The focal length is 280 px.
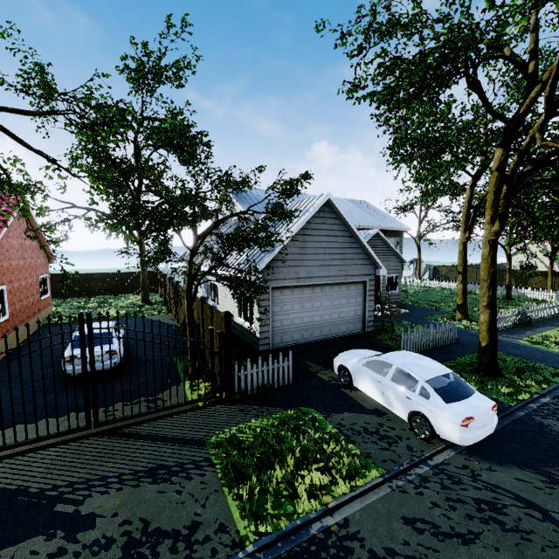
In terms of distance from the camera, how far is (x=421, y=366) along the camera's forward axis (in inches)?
293

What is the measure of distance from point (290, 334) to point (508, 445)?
717cm

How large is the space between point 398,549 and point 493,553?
141 centimetres

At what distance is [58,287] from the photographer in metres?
24.6

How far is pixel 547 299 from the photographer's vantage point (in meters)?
24.8

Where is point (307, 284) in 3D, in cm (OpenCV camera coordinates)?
(113, 20, 1151)

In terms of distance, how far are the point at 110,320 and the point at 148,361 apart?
28.0 ft

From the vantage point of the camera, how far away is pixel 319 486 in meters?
5.41

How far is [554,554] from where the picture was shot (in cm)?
420

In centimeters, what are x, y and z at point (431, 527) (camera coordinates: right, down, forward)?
(249, 408, 459)

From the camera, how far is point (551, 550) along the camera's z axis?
4242 mm

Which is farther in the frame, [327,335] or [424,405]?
[327,335]

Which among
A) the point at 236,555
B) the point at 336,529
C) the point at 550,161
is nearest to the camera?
the point at 236,555

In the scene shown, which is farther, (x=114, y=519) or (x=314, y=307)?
(x=314, y=307)

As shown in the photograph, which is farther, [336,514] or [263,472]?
[263,472]

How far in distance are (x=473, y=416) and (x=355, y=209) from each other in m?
22.2

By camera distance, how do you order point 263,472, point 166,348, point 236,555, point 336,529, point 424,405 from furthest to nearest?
point 166,348 > point 424,405 > point 263,472 > point 336,529 > point 236,555

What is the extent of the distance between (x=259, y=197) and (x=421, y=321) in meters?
14.5

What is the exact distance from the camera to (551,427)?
7.23m

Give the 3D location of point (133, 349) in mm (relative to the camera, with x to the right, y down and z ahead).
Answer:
(-6375, 3064, 12180)

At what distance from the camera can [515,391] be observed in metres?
9.06

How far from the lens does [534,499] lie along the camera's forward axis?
16.8ft

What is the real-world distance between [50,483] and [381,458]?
21.8ft
